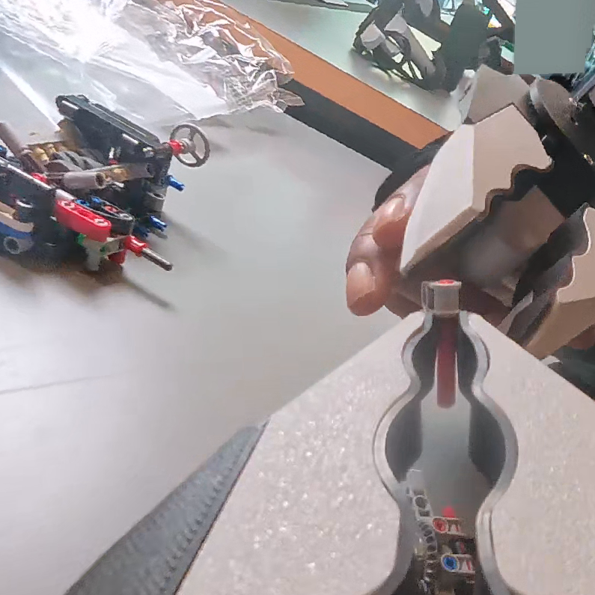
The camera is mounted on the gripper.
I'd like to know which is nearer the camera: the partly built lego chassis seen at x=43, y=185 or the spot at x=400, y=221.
spot at x=400, y=221

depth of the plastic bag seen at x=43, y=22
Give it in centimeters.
47.6

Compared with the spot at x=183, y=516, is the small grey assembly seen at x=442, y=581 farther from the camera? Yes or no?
yes

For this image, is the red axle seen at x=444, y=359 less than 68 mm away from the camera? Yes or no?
no

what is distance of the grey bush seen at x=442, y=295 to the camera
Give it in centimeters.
13.1

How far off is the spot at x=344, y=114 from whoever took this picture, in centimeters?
67.4

